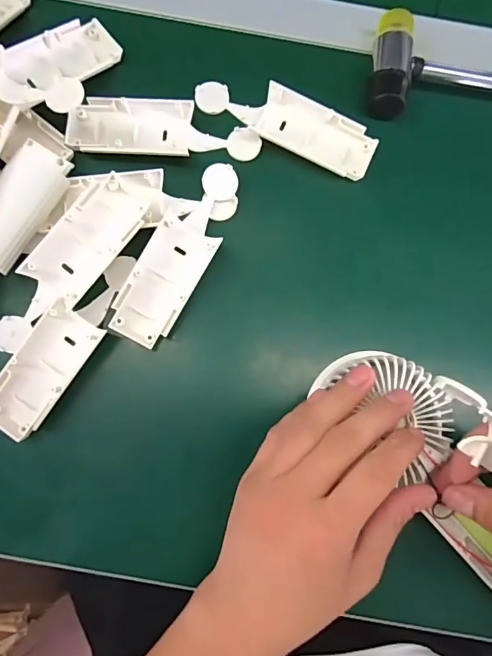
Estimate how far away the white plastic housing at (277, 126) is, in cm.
31.7
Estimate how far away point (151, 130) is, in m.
0.306
